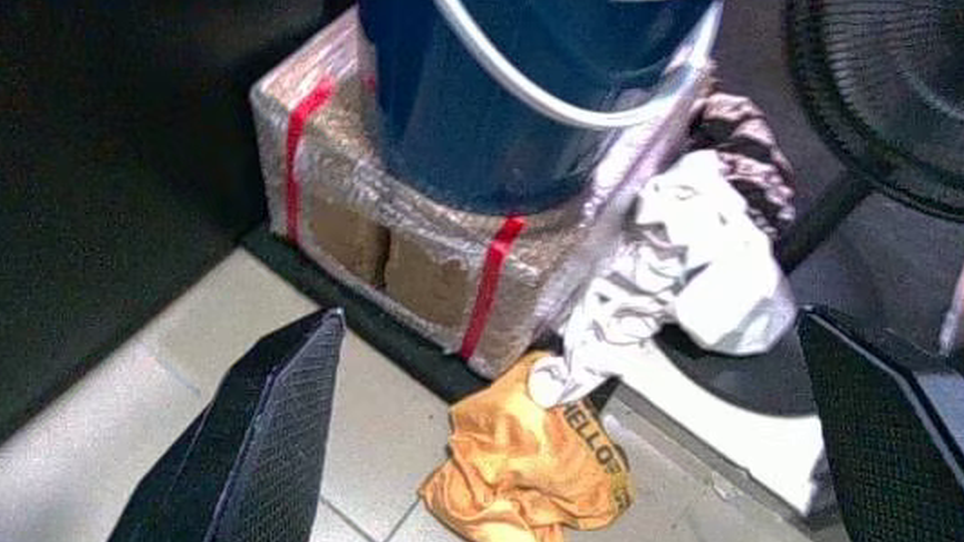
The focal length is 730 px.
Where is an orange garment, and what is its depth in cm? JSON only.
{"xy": [530, 472], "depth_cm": 75.1}
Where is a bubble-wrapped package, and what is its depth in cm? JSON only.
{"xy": [481, 281], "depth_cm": 65.1}
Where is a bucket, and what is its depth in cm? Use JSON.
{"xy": [524, 33], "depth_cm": 43.3}
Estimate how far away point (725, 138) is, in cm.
90.6
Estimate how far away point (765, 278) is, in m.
0.803
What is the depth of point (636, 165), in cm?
73.2
